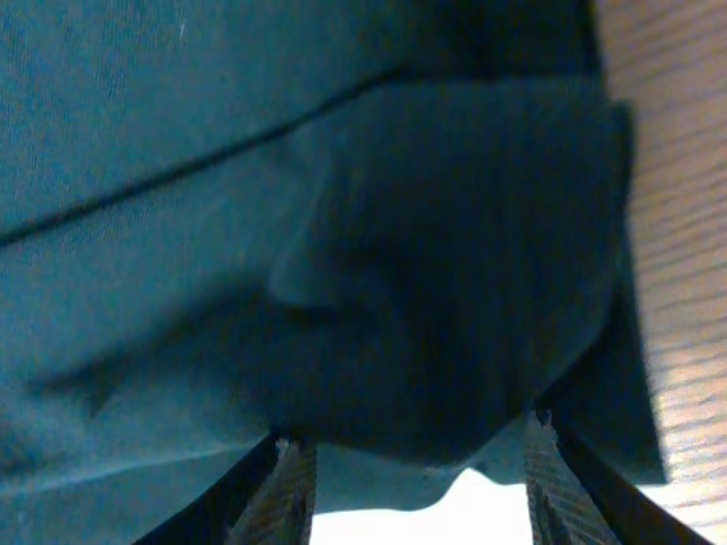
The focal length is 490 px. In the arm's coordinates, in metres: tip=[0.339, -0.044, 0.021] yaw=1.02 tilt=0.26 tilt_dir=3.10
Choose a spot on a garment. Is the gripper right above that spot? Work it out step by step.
Garment: at (285, 202)
Where the gripper would land: (430, 388)
Error right in the image ~ -0.036 m
Error up in the image ~ 0.045 m
Image right, in the arm's axes = (cos(yaw), sin(yaw)) = (cos(1.02), sin(1.02)) = (0.523, 0.852)
Image up, in the arm's axes = (-sin(yaw), cos(yaw)) = (-0.852, 0.523)
Move = error right * image right + error up * image up = -0.036 * (0.523, 0.852) + 0.045 * (-0.852, 0.523) = (-0.057, -0.007) m
Target = tip + move = (0.339, -0.044) + (-0.057, -0.007) = (0.282, -0.051) m
Distance to move = sqrt((-0.057)**2 + (-0.007)**2) = 0.057 m
Lined up (within 0.02 m)? 0.057 >= 0.02, so no
